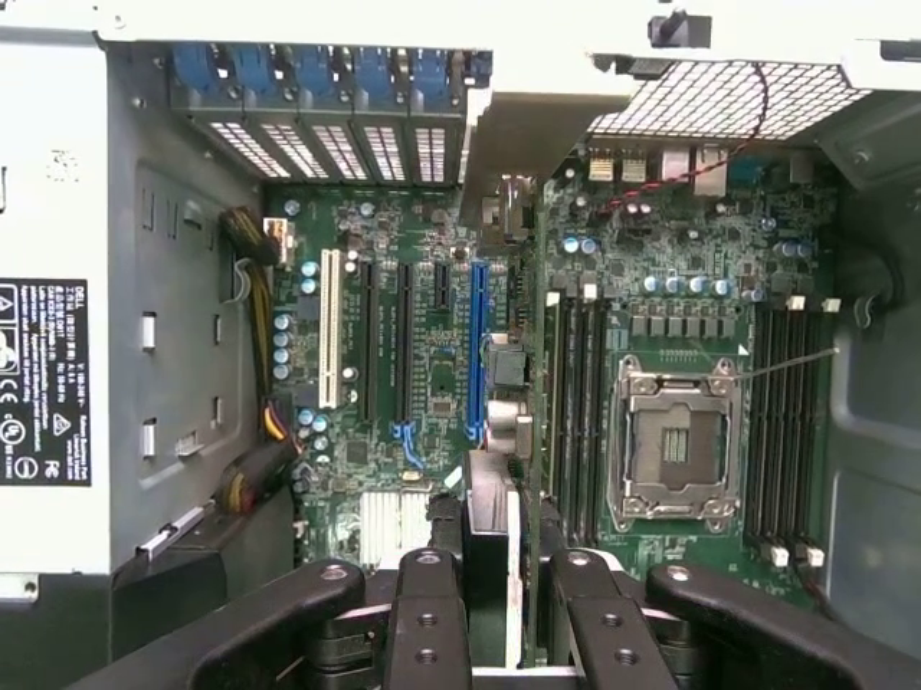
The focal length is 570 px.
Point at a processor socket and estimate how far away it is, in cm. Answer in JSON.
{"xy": [677, 423], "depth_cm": 32.3}
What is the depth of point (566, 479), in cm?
32.3
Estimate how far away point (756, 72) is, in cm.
19.9
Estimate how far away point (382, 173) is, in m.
0.290
